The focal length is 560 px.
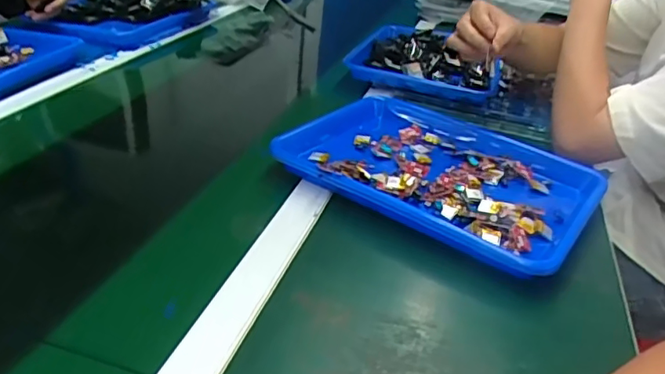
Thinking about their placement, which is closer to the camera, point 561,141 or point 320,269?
point 320,269

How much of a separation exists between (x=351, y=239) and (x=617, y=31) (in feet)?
1.816

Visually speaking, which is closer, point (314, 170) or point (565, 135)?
point (314, 170)

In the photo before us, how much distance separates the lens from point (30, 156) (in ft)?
3.992

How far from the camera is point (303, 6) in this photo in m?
1.689

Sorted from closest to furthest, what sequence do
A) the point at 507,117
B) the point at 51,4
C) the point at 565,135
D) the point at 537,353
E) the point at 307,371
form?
the point at 307,371, the point at 537,353, the point at 565,135, the point at 507,117, the point at 51,4

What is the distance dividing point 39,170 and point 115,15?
40.8cm

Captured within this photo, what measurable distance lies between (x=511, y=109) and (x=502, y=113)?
23mm

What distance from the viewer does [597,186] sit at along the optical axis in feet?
2.072

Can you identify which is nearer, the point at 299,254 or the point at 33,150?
the point at 299,254

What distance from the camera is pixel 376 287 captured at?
0.491 m

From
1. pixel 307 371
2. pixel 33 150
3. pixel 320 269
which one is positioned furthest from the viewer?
pixel 33 150

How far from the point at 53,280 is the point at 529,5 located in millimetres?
1286

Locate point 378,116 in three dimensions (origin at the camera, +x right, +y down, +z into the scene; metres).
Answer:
(0.064, -0.098, 0.781)

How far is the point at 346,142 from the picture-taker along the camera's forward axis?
69.8 cm

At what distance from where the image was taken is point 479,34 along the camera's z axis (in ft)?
2.162

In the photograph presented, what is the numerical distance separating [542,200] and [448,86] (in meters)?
0.283

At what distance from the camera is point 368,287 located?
49.0 centimetres

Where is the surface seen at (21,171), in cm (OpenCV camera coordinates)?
(-68.4, -3.4, 122.6)

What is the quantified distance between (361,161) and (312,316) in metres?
0.262

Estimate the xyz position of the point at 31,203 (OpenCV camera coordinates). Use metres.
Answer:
(-0.683, 0.036, 1.266)

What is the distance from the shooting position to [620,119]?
0.672m

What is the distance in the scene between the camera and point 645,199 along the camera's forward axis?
0.916 meters
